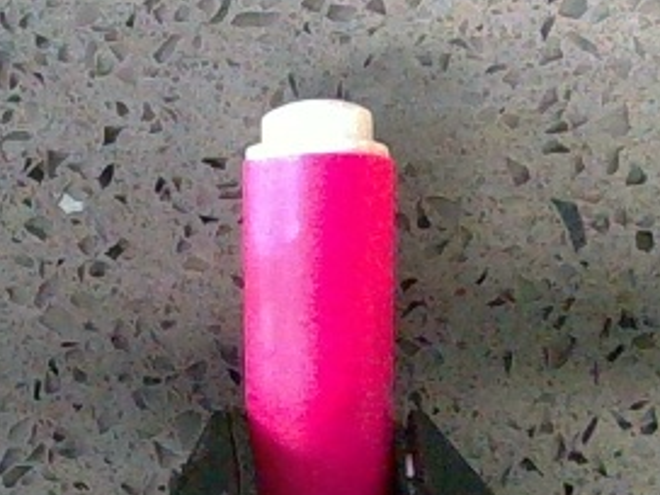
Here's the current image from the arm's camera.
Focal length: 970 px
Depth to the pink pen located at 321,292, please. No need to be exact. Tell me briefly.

Roughly 9 cm.

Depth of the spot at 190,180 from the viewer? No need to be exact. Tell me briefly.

Maybe 10 cm.

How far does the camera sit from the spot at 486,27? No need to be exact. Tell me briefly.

Roughly 11 cm from the viewpoint.

